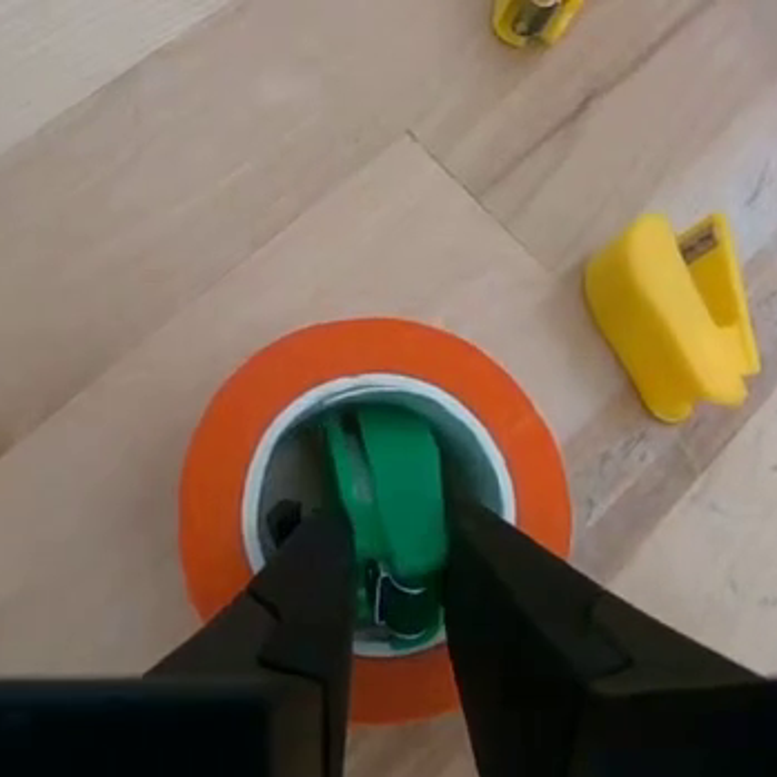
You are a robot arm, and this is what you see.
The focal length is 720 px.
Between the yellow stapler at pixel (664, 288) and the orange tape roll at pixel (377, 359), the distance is 61 mm.
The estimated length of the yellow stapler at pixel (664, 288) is 38 mm.
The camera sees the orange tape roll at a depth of 112 mm.
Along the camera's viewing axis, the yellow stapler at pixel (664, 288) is 133 mm out.
